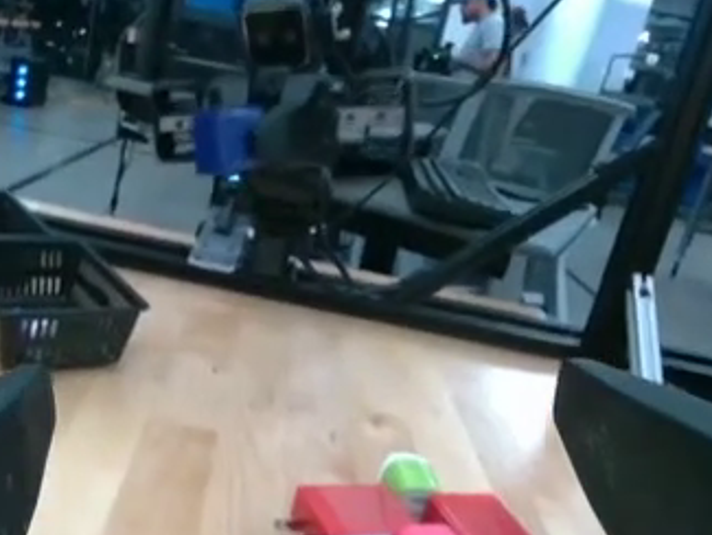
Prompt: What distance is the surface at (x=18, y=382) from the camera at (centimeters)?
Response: About 9.1 cm.

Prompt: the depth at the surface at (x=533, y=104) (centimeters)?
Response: About 205.9 cm.

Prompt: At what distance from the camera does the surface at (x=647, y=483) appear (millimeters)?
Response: About 93 mm.

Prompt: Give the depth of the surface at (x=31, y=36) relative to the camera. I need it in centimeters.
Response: About 506.1 cm.

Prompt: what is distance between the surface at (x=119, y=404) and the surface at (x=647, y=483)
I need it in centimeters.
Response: About 42.6 cm.

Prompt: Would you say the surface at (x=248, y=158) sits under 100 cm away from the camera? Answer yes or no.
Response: Yes.

